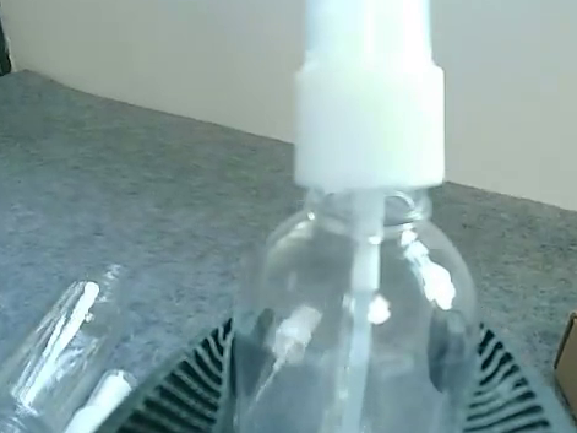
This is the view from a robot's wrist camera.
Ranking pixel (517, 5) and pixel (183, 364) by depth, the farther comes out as pixel (517, 5).
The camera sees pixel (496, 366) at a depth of 10 cm.
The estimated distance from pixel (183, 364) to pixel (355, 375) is 3 cm.
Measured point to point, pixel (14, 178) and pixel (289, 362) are 45 cm apart.
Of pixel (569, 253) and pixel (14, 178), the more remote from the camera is pixel (14, 178).
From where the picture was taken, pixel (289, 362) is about 10 cm away.
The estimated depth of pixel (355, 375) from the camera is 9 cm.
